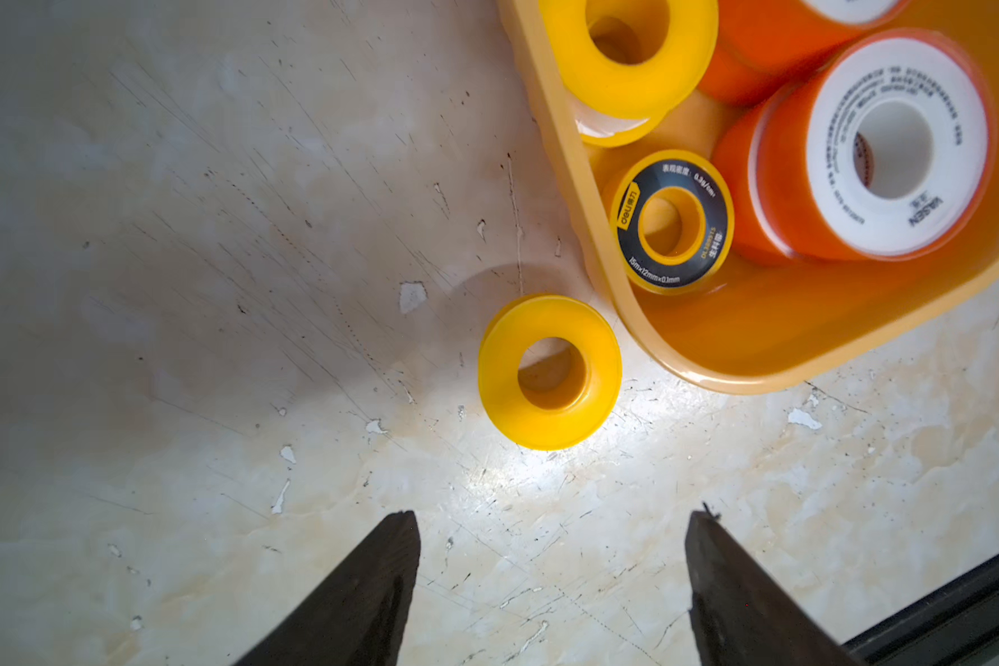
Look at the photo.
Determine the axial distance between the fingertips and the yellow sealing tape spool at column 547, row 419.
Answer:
52 mm
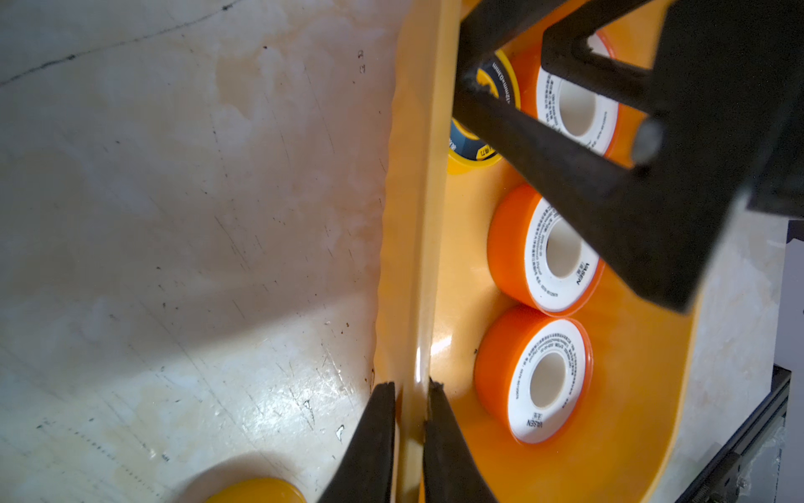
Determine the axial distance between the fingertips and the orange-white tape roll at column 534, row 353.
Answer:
48 mm
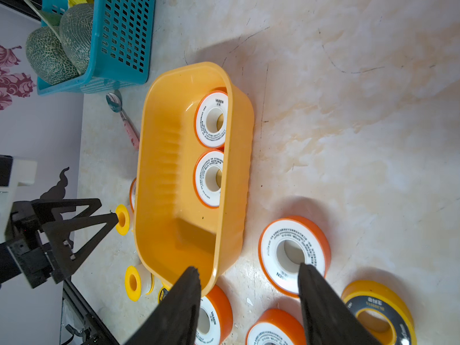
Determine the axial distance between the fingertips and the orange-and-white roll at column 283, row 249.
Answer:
90 mm
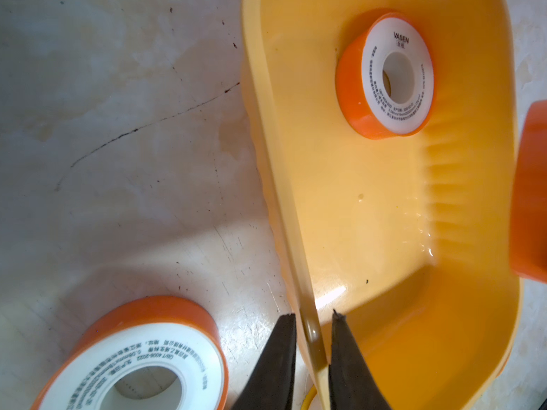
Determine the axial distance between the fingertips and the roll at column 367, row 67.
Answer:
94 mm
